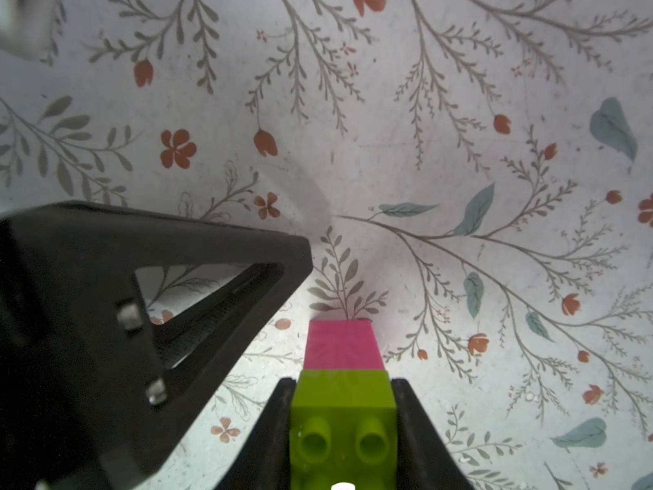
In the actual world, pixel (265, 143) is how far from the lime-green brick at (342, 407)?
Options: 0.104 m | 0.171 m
0.104 m
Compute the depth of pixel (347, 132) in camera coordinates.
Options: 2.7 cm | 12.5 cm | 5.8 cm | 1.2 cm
12.5 cm
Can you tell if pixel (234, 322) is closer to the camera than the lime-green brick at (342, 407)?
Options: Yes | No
No
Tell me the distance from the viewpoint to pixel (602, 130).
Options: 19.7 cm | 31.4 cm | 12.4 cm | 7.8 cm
12.4 cm
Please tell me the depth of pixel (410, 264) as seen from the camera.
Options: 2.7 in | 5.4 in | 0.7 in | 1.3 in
5.4 in
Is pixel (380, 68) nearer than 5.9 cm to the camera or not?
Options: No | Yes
No
